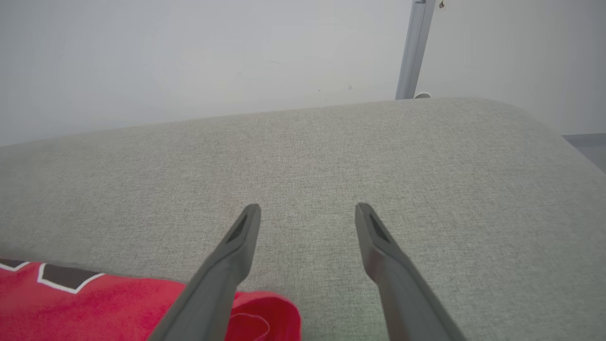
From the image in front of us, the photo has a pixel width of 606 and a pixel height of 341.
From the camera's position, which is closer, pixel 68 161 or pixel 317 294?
pixel 317 294

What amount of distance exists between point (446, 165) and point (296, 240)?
0.172 meters

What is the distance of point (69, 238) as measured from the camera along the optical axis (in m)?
0.203

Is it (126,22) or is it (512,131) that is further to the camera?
(126,22)

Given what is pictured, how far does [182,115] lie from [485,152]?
0.558m

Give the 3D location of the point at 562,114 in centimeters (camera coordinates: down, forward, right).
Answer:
(-15.5, 61.9, 73.0)

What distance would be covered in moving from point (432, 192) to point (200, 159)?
0.244 meters

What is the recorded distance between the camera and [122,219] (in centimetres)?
21.4

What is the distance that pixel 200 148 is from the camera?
11.27 inches

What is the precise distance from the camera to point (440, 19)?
0.451 m

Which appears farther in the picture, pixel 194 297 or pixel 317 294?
pixel 317 294

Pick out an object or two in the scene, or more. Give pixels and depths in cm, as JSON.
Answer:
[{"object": "grey metal post", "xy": [414, 47], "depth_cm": 46.8}, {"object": "red garment", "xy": [119, 302], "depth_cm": 14.0}]

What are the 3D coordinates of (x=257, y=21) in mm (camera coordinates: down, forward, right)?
(-264, 413, -79)

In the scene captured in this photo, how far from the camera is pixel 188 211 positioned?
213 millimetres

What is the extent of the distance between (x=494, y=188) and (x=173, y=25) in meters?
0.529

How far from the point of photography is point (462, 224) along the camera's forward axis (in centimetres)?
18.7

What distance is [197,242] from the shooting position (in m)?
0.191

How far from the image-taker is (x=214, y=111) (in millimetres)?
530
